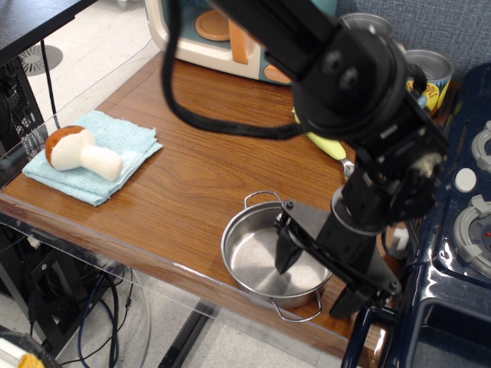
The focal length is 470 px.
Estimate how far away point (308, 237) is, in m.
0.355
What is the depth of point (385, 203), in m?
0.272
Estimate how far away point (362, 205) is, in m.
0.280
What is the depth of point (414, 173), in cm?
23.5
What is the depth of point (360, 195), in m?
0.279
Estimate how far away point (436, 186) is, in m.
0.279
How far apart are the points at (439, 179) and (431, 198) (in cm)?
1.6
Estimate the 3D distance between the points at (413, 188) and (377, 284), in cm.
9.7
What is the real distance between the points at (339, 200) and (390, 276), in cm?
7.2
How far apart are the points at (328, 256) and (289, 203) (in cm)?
4.9
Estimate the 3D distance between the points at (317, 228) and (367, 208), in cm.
6.8
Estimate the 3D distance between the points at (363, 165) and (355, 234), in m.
0.045
